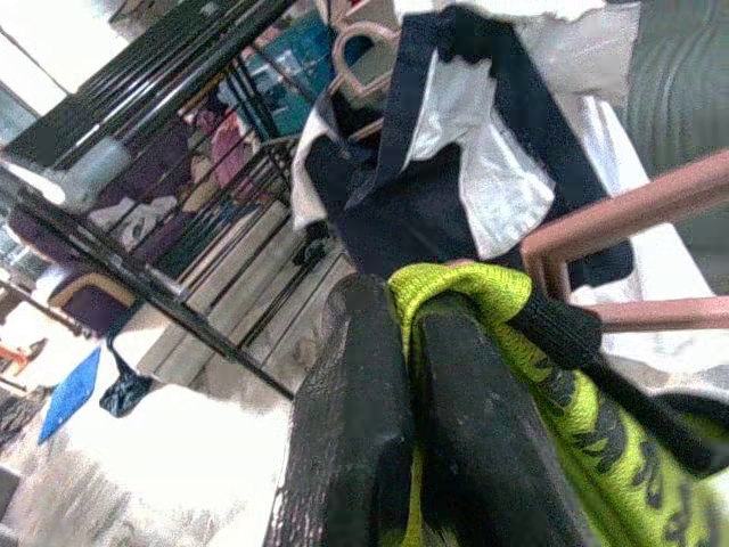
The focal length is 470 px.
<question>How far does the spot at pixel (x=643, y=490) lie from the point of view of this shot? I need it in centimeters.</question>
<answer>about 12.1 cm</answer>
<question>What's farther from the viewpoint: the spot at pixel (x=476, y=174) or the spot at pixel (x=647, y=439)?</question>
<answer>the spot at pixel (x=476, y=174)</answer>
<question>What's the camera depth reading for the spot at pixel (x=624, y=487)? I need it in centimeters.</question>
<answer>about 12.0 cm</answer>
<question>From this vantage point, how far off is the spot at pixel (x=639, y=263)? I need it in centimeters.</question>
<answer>about 56.4 cm</answer>
